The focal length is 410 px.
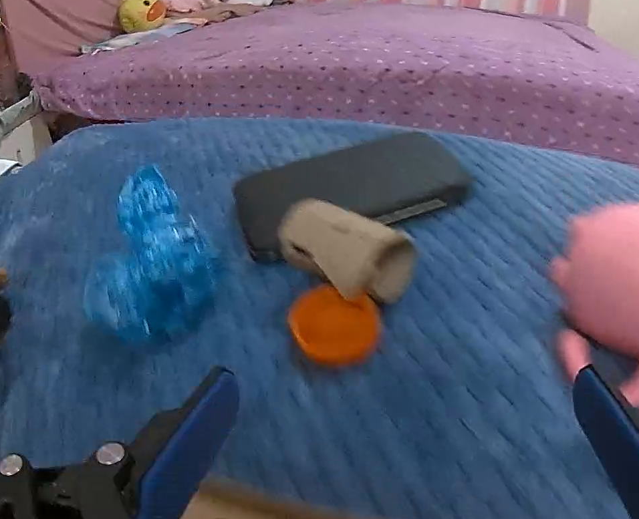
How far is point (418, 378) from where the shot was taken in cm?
16.9

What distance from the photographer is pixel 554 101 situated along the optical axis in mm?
689

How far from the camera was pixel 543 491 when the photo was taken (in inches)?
4.67

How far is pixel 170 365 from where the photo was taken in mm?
189

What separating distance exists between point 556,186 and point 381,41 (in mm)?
784

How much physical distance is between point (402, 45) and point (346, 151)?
70.8 cm

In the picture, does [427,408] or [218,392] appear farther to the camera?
[427,408]

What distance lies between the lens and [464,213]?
0.254 meters

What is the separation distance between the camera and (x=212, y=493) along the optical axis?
13.5cm

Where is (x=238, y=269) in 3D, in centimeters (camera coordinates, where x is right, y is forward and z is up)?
(-4.8, 23.9, -0.6)

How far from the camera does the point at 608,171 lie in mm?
266

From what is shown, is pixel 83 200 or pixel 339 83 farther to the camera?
pixel 339 83

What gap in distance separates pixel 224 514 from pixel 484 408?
0.112 meters

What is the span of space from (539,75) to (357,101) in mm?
395

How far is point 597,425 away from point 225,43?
1.229 meters

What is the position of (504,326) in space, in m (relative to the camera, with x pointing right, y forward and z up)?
(0.089, 0.184, -0.034)

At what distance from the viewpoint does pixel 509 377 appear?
0.161m

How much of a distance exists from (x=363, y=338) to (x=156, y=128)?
34.2cm

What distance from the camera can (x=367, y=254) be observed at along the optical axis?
6.94 inches

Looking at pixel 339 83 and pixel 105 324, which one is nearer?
pixel 105 324

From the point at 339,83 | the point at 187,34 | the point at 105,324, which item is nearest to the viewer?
the point at 105,324

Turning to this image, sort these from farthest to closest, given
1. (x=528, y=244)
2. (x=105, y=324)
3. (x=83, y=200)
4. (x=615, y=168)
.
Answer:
1. (x=83, y=200)
2. (x=615, y=168)
3. (x=528, y=244)
4. (x=105, y=324)

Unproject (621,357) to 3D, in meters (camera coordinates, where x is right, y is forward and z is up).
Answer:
(0.138, 0.151, -0.048)
